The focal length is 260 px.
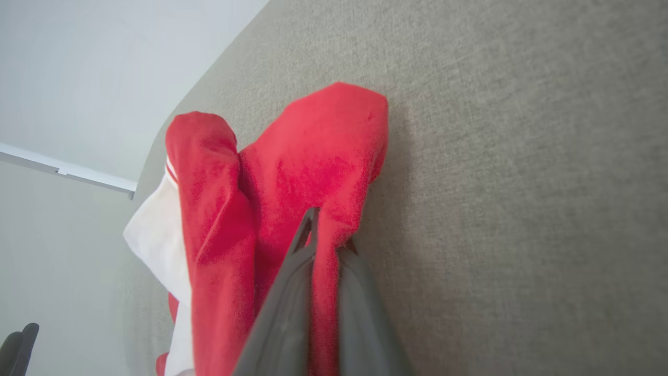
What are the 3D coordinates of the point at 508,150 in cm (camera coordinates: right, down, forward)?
(5.0, -1.1, 7.2)

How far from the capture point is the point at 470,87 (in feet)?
0.27

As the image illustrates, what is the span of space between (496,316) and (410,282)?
25mm

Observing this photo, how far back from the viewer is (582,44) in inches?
2.51

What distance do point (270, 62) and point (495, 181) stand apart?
19.8 cm

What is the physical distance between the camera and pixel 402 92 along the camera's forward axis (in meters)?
0.10

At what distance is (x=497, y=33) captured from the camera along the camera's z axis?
81 millimetres

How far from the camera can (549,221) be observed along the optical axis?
0.06m

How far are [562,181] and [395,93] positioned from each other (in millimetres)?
65

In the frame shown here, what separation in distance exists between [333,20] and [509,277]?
0.527 ft

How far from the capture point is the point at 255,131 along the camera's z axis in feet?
0.63

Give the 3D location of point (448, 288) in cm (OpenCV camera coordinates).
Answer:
(3.5, 3.0, 7.6)

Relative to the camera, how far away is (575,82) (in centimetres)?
6.4

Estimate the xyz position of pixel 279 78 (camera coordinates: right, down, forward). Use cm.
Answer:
(-4.0, -8.1, 18.9)

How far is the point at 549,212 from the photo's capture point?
0.06 m

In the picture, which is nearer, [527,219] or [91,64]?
[527,219]

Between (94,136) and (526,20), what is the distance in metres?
1.01

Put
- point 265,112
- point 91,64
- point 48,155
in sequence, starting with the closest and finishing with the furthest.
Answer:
1. point 265,112
2. point 91,64
3. point 48,155

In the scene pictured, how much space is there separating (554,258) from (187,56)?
664 mm

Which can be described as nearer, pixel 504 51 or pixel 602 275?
pixel 602 275

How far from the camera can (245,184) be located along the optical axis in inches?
4.72

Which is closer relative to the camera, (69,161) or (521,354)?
(521,354)

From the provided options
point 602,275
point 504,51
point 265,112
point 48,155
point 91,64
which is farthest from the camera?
point 48,155
